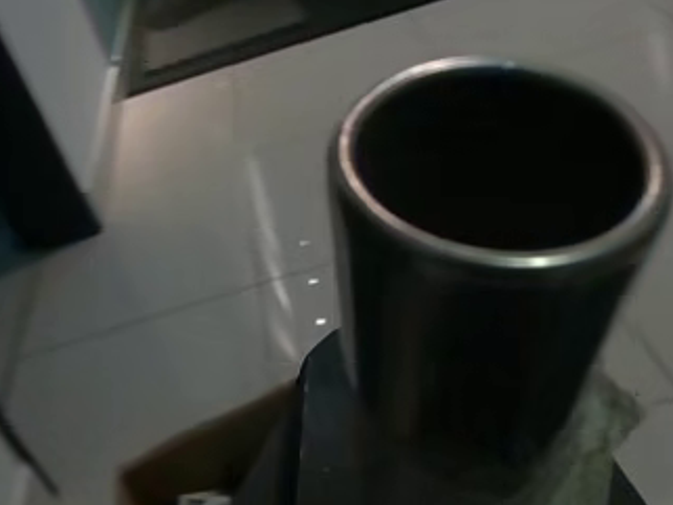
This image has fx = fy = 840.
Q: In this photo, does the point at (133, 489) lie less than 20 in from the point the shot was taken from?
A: no
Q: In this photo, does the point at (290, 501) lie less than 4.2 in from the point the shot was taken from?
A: yes
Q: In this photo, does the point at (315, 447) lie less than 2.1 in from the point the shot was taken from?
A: no
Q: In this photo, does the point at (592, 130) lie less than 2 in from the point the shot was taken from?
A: no
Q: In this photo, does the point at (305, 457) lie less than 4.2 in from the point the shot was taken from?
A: yes
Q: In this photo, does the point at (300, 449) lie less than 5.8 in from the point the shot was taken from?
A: yes
